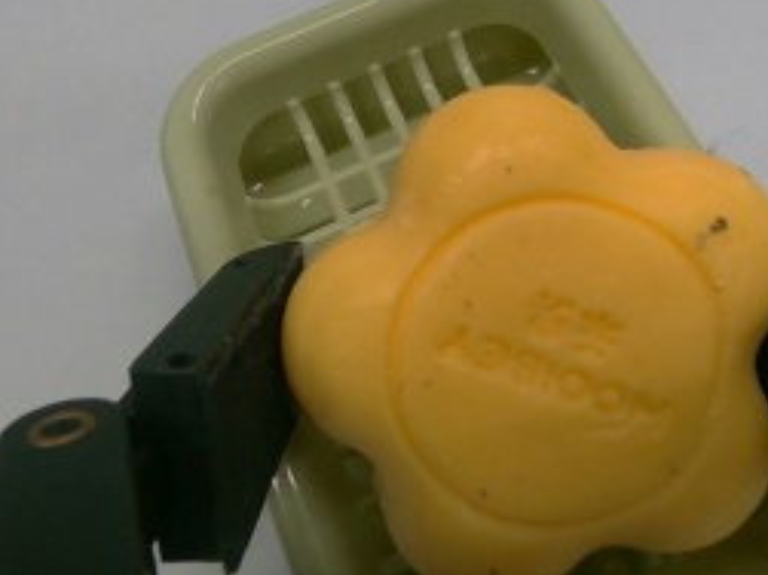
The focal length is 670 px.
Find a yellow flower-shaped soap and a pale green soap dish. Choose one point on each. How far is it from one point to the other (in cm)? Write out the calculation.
Yellow flower-shaped soap: at (527, 322), depth ≈ 7.0 cm
Pale green soap dish: at (295, 117), depth ≈ 13.3 cm
Gap in the image plane ≈ 5.2 cm
Depth gap = 13.3 − 7.0 = 6.3 cm
Straight-line distance = √(gap in the image plane² + depth gap²) = √(5.2² + 6.3²) = 8.2 cm
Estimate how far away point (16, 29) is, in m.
0.172
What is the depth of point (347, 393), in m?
0.071
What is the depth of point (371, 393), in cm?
7.1
